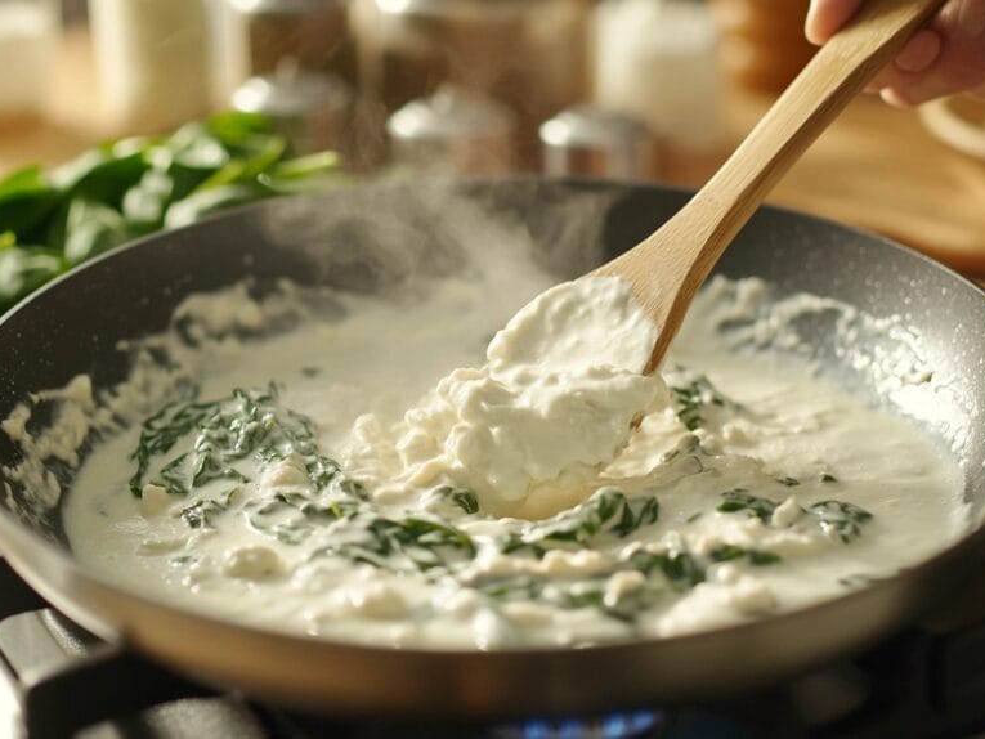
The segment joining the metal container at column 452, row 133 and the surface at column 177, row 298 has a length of 0.23 m.
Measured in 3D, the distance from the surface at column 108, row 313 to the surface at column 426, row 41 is 0.32 m.
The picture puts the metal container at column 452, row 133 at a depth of 0.86 m.
